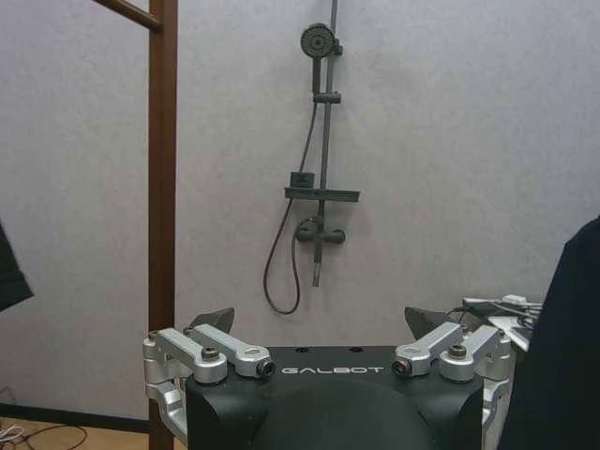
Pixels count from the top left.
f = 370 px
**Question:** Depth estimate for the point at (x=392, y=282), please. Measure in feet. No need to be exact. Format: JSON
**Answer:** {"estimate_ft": 5}

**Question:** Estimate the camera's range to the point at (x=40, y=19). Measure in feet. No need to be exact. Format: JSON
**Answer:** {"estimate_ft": 5}

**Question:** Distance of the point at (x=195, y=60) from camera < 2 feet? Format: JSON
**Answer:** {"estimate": false}

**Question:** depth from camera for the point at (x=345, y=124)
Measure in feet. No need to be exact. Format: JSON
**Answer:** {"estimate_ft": 5}

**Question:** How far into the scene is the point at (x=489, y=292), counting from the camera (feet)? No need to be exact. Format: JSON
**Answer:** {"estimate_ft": 5}

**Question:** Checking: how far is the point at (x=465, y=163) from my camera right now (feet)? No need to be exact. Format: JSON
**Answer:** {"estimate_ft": 5}

